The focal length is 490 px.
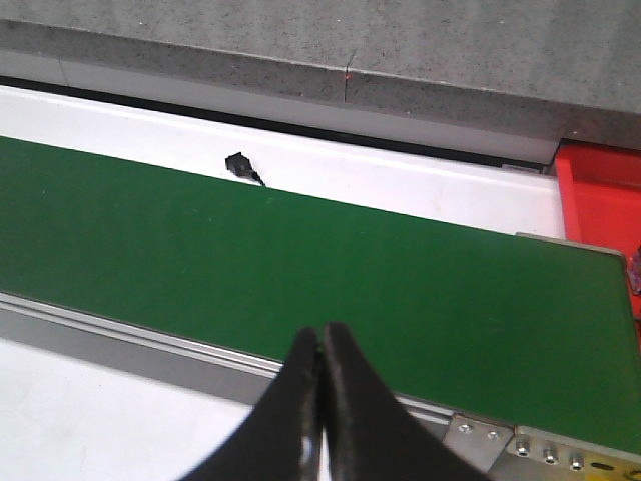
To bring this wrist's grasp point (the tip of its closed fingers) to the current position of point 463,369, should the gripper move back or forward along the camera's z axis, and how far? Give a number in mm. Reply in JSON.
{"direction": "forward", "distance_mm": 178}

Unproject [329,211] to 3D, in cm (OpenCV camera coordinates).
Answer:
(0.9, -1.3, 38.4)

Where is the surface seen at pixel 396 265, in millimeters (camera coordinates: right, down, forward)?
(56, 26, 349)

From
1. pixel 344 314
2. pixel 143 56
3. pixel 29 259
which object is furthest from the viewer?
pixel 143 56

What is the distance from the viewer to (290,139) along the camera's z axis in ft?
1.869

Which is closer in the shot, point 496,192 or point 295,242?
point 295,242

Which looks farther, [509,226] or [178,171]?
[509,226]

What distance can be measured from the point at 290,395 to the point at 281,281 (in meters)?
0.257

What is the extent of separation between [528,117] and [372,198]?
6.56 inches

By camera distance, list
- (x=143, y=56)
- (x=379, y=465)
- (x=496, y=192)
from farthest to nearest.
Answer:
(x=143, y=56)
(x=496, y=192)
(x=379, y=465)

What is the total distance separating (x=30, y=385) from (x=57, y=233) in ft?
0.361

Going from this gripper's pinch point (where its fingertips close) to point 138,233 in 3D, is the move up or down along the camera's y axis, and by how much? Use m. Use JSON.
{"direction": "up", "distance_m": 0.028}

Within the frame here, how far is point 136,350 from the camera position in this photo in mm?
333

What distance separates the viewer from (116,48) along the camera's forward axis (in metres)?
0.551

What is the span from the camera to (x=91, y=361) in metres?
0.368

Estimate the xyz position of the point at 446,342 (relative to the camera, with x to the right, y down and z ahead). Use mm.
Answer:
(80, 70, 307)

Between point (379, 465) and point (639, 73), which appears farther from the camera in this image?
point (639, 73)

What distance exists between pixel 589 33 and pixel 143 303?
1.788ft

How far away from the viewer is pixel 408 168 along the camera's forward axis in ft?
1.757

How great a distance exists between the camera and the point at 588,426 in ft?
0.890

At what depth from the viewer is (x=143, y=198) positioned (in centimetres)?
39.4

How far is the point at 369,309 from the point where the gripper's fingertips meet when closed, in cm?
21.0

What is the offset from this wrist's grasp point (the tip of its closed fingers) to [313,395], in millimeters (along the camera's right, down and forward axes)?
(-4, -4, -33)

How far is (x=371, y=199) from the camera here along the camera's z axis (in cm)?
50.1

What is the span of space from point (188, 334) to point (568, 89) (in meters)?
0.407

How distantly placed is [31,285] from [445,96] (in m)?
0.387

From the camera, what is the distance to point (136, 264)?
34.7 cm
